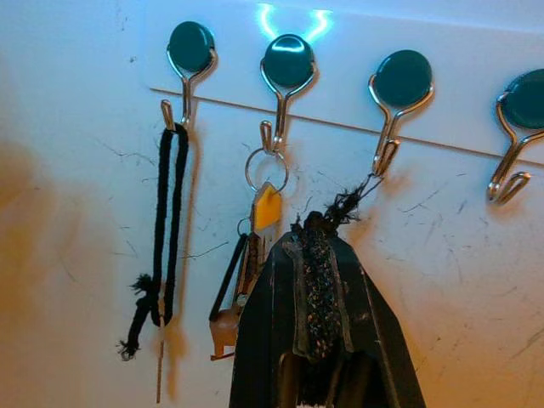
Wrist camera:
Prompt: How distant is the keys located at (268, 208) from the spot at (231, 189)? A rough figure will do.
Response: approx. 2 centimeters

Prompt: Pick the nearer of the spot at (523, 36) and the spot at (463, 341).
Response: the spot at (523, 36)

Prompt: The spot at (168, 170) is how far from the camera? A rough figure will do.
Response: approx. 16 centimeters

Prompt: What is the distance between the camera and the keys located at (268, 208)? A rough figure will do.
Response: approx. 14 centimeters

Prompt: camera to the spot at (301, 93) distance pls
A rough figure will do.
Response: approx. 14 centimeters

Prompt: i need the depth for the spot at (231, 189)
A rough figure will do.
Response: approx. 15 centimeters

Prompt: i need the depth for the spot at (480, 374)
A rough figure will do.
Response: approx. 14 centimeters

